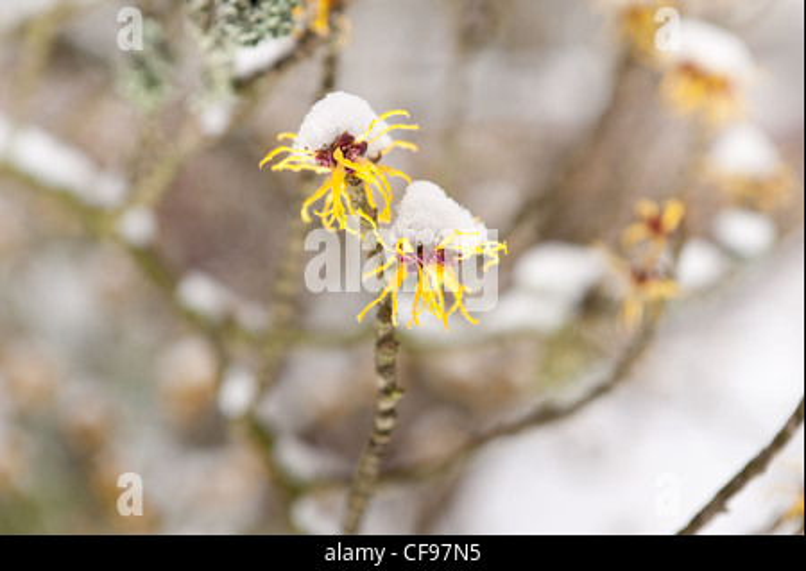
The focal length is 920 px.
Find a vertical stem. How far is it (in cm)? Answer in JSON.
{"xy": [384, 392], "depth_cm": 18.6}
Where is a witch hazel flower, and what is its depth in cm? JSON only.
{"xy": [344, 156], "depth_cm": 15.9}
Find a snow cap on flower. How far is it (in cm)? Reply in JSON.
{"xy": [341, 122], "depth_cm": 16.0}
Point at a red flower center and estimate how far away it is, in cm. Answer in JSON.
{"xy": [346, 151], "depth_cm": 15.9}
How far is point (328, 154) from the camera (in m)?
0.160
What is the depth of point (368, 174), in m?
0.157
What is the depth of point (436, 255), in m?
0.166
